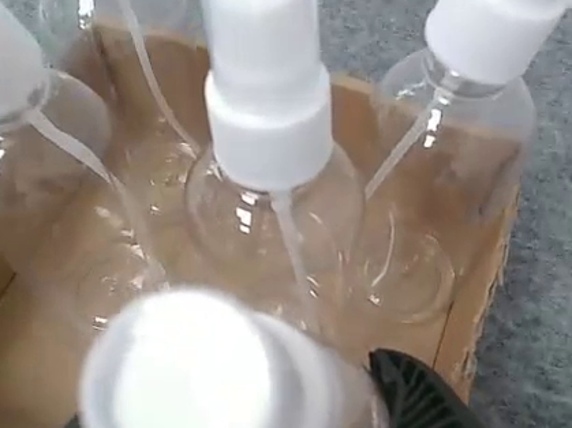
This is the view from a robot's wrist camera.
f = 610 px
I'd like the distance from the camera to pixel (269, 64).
It's about 0.104 metres away.

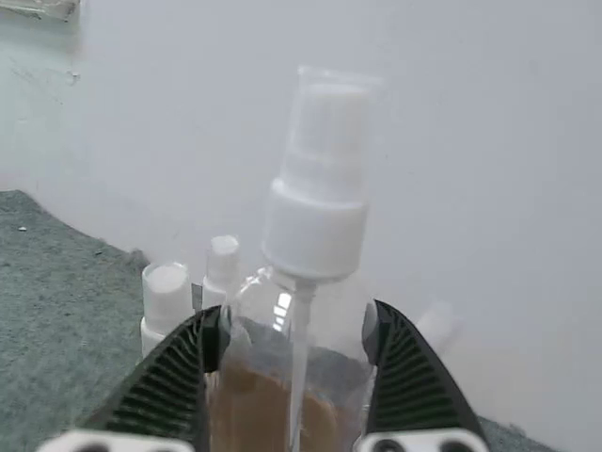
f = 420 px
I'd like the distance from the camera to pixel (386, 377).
It's about 0.096 metres away.

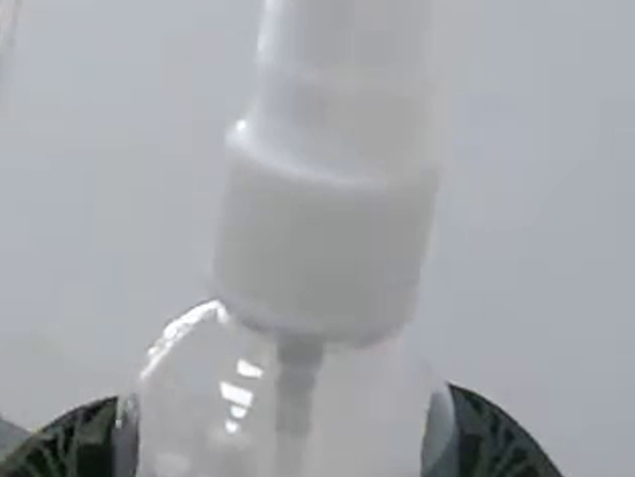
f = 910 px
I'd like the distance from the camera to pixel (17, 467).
It's about 0.103 metres away.

